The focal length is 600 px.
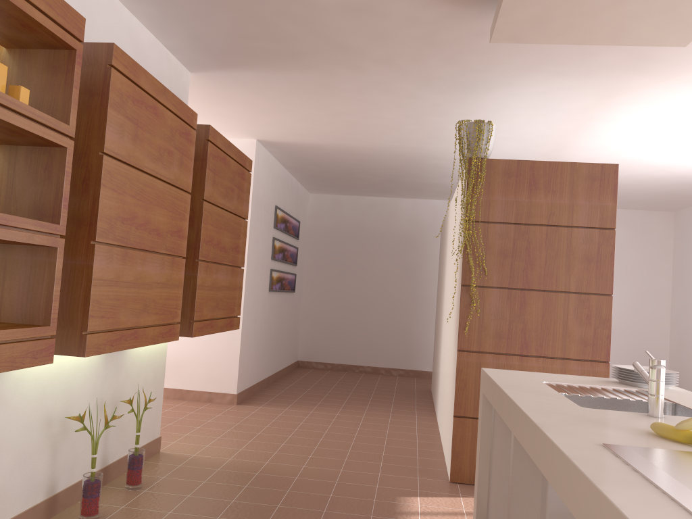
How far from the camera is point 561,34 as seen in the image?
9.06ft

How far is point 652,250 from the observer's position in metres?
8.10

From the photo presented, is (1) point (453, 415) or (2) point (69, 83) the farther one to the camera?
(1) point (453, 415)

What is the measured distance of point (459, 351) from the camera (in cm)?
370

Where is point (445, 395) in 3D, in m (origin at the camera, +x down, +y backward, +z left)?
(1.03, -4.53, -0.75)

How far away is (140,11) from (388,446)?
10.7ft

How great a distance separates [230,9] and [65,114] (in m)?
1.31

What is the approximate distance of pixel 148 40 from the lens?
11.1 ft

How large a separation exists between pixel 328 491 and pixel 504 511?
4.42 ft

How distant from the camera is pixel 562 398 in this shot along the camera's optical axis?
204 centimetres

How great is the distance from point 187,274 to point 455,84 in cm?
207

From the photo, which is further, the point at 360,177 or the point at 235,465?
the point at 360,177

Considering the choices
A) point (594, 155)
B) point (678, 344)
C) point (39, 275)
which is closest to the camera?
point (39, 275)

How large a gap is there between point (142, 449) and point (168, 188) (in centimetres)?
142

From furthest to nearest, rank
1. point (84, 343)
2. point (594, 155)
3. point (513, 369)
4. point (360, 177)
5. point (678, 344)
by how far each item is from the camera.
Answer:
point (678, 344) > point (360, 177) > point (594, 155) > point (513, 369) > point (84, 343)

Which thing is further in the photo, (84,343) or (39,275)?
(84,343)

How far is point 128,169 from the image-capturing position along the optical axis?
2466 millimetres

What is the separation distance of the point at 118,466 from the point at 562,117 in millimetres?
3751

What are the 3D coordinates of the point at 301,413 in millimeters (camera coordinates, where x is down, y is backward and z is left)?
(1381, -5382, 397)

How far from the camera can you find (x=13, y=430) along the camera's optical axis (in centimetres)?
242

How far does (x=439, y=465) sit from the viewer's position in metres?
3.99

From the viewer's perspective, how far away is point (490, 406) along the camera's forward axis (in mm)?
2695

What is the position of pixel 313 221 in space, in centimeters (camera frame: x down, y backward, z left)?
(-55, -863, 47)
